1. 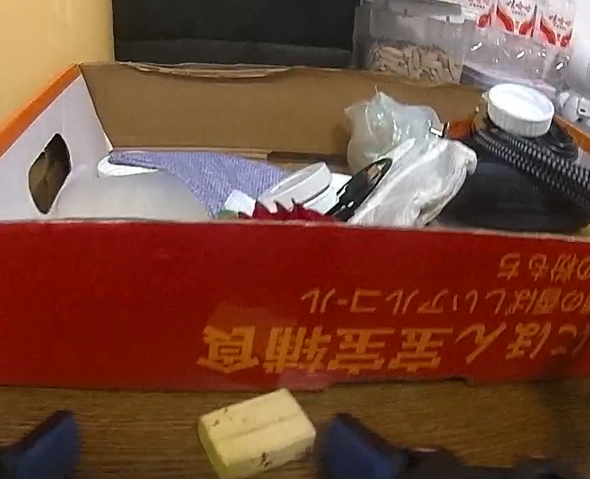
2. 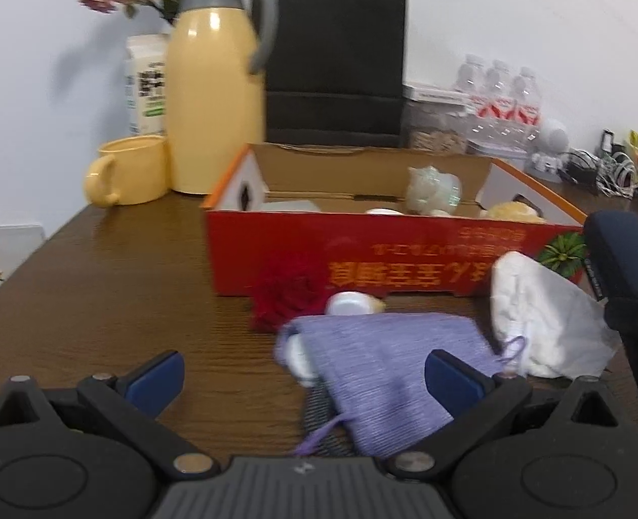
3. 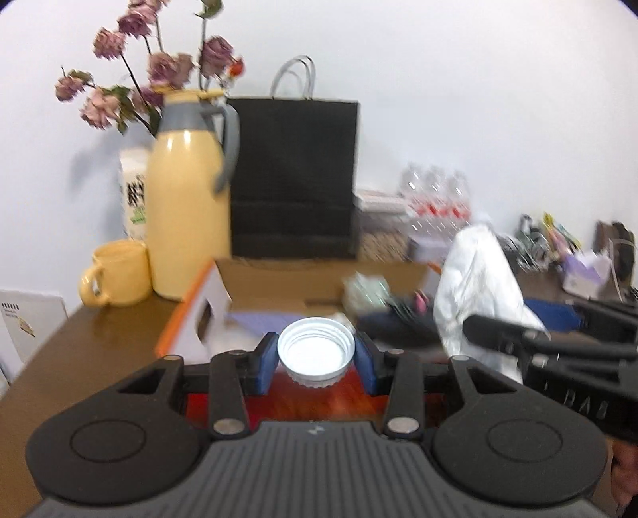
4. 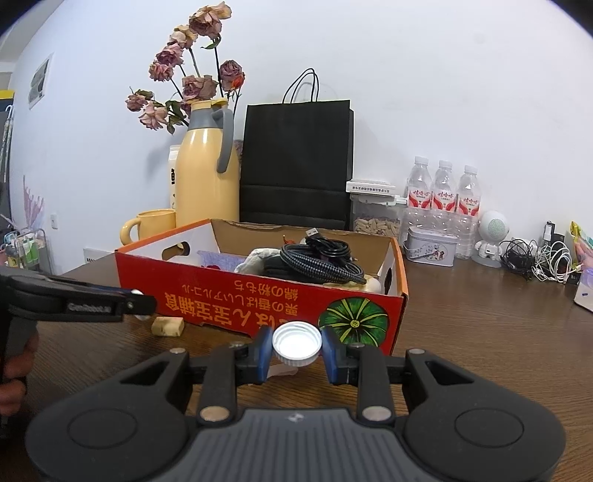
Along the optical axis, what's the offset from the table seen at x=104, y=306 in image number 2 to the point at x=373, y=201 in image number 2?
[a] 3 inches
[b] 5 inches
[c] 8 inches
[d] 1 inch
c
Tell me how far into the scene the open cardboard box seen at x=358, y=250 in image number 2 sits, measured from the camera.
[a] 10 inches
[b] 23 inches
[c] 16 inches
a
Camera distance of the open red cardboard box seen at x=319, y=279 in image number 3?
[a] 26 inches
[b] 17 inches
b
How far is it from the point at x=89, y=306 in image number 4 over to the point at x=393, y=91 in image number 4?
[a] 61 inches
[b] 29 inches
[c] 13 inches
b
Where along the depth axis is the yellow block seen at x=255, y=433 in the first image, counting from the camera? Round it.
6 inches
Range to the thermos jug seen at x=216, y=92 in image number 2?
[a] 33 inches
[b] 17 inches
b
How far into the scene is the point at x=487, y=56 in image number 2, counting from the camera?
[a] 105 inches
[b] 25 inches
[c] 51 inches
b
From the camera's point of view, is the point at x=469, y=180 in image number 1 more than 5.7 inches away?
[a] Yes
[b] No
a
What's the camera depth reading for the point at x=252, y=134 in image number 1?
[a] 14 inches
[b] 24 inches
a
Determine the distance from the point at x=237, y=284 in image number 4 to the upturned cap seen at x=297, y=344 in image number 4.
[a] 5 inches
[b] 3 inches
a
